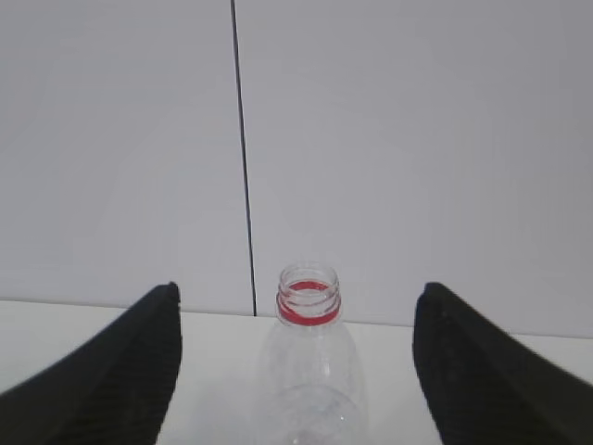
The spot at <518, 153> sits 42.0 centimeters from the camera.
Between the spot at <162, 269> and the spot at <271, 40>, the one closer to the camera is the spot at <271, 40>.
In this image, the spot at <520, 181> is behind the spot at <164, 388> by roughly 33.2 centimeters.
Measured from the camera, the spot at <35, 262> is 54.9 centimeters away.
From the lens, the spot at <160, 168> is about 47.1 centimeters away.
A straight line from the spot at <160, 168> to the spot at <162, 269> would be 12.7 centimeters long.
